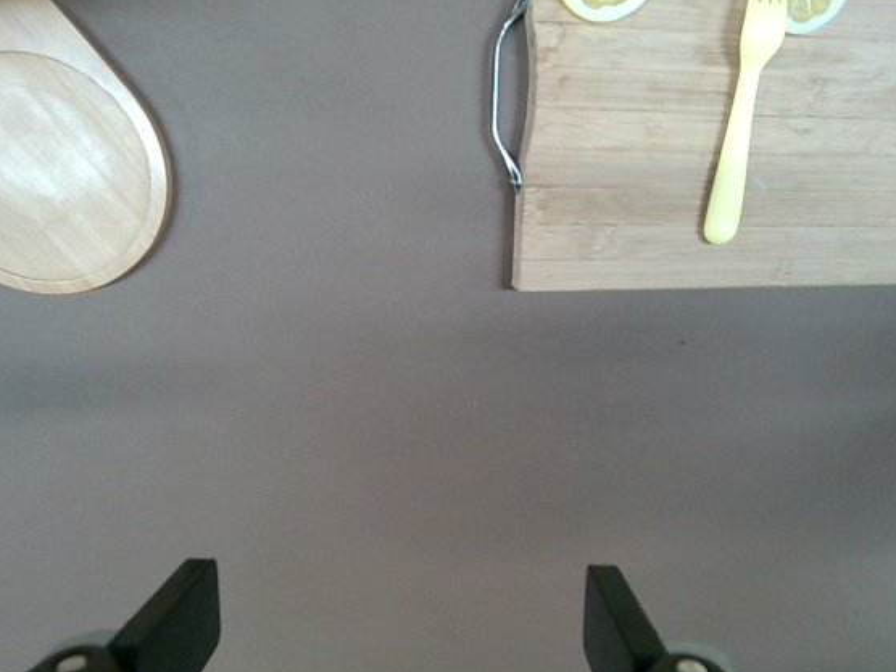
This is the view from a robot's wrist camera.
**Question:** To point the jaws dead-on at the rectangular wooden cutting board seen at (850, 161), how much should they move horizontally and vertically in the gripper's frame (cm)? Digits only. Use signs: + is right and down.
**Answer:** [28, -17]

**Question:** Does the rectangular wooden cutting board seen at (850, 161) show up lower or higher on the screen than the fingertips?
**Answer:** higher

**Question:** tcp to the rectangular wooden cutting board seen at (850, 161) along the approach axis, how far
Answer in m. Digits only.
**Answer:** 0.25

